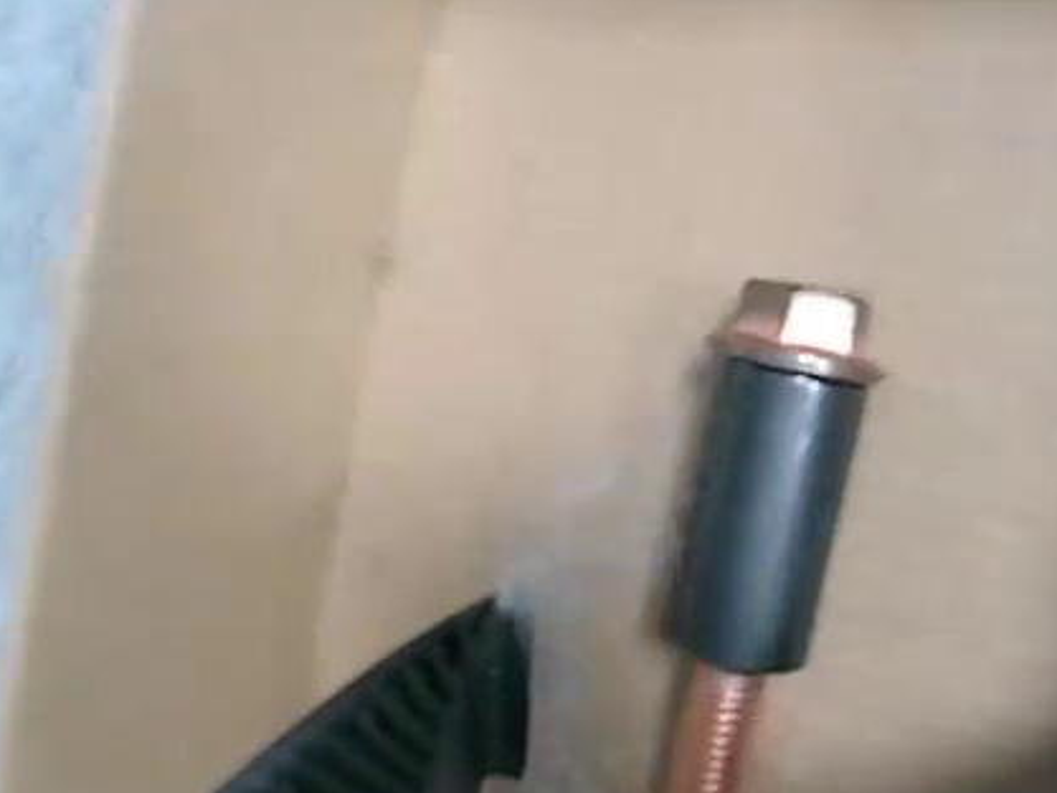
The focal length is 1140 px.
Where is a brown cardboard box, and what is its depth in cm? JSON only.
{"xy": [216, 317], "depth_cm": 15.6}
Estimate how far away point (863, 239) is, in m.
0.145
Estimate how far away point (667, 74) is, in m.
0.160
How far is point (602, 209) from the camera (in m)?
0.165
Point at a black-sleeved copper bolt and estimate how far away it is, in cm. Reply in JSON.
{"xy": [769, 518], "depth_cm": 13.4}
